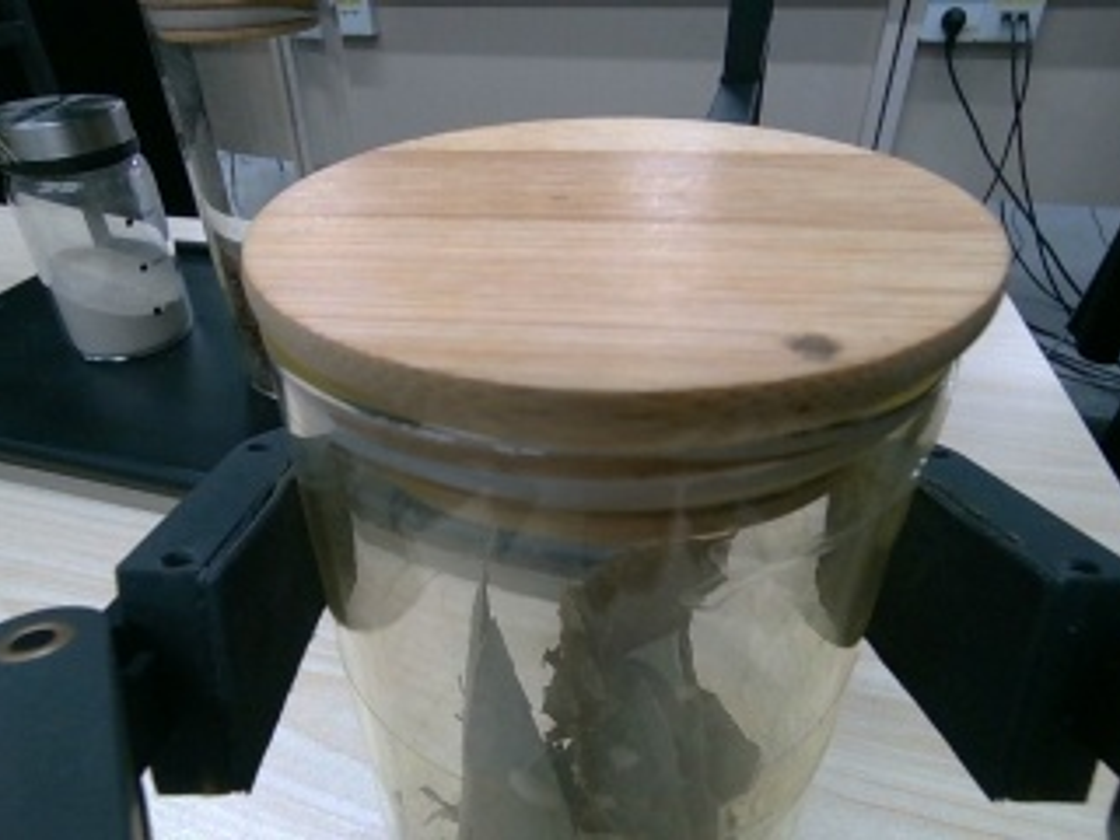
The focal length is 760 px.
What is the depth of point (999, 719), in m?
0.072
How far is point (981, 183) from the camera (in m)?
1.384
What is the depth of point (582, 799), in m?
0.069
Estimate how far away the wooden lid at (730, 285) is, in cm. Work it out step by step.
Physical size ≈ 5.7 cm
Edges: (250, 285), (999, 285)
Size in pixels = 999 − 250 = 749 px
Depth = focal length × physical size / size in pixels = 760 × 5.7 / 749 = 5.8 cm
